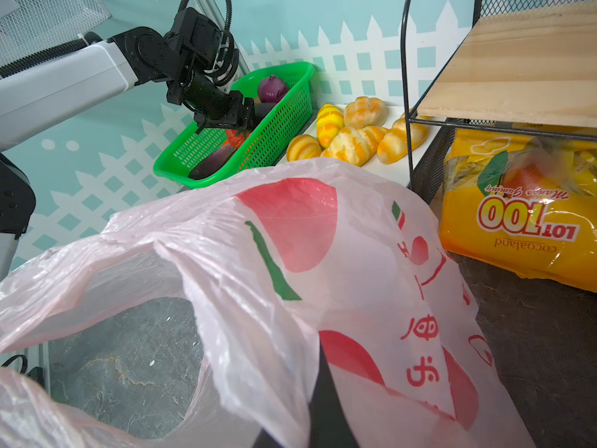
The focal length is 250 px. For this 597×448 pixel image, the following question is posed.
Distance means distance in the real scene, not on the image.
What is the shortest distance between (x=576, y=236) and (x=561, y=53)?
13.0 centimetres

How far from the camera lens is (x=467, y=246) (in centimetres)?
22.4

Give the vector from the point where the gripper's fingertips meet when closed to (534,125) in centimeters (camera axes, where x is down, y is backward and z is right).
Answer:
(-11.0, -6.8, 16.0)

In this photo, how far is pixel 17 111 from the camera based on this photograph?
294 mm

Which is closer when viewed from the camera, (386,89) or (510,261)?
(510,261)

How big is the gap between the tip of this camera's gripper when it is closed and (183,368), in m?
0.333

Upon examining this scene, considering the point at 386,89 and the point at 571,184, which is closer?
the point at 571,184

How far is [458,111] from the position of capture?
0.187 metres

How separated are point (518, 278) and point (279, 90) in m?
0.554

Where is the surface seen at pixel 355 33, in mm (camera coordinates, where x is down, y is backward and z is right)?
(-328, -444, 104)

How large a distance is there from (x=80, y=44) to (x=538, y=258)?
55.3 cm

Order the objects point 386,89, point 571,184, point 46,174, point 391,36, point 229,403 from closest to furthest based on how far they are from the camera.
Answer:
point 229,403 → point 571,184 → point 391,36 → point 386,89 → point 46,174

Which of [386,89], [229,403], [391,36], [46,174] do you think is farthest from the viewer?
[46,174]

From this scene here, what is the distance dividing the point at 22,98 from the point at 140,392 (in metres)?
0.373

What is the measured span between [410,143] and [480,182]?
76mm

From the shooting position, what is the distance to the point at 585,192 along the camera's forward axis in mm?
192

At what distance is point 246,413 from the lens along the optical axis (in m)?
0.070

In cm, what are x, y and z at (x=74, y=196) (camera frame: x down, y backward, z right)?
(-6.1, -59.3, -51.3)

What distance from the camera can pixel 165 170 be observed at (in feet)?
1.831

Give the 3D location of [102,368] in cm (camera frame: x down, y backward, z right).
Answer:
(21.4, -41.7, -30.9)

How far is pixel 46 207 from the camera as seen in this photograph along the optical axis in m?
0.568

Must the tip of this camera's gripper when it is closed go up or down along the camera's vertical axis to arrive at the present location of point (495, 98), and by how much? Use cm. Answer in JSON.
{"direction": "up", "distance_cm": 13.4}

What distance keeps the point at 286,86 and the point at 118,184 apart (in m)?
0.476

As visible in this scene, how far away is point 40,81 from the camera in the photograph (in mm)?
299

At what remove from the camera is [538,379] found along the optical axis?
0.208 meters

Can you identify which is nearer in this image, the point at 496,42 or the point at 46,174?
the point at 496,42

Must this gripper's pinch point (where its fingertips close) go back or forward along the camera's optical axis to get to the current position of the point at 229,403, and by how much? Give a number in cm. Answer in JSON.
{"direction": "back", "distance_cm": 2.4}
